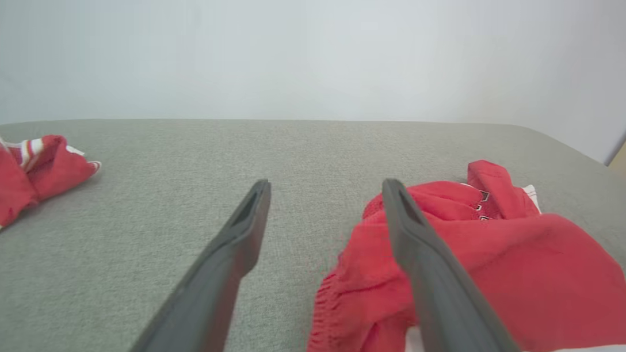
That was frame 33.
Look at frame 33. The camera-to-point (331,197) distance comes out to 283 mm.
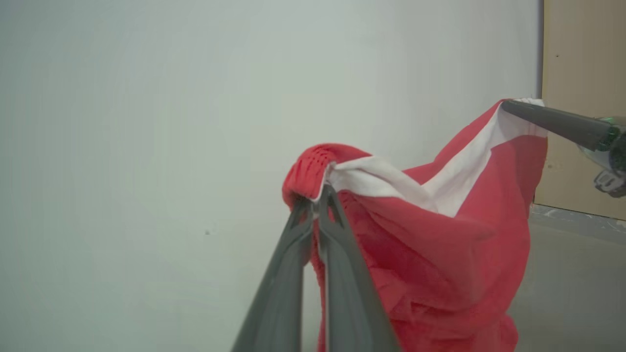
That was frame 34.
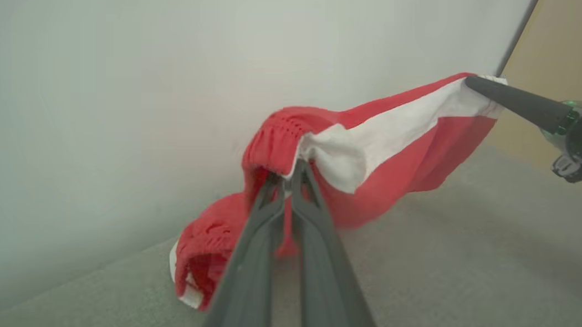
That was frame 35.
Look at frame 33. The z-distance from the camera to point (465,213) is 208 mm.
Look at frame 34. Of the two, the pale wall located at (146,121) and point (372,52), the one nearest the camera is the pale wall located at (146,121).
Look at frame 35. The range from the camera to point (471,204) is 417 mm.
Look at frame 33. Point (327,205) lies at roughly 273 mm from the camera.
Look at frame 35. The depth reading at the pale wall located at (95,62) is 240 mm.
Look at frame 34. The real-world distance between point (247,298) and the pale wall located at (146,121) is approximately 320 mm.
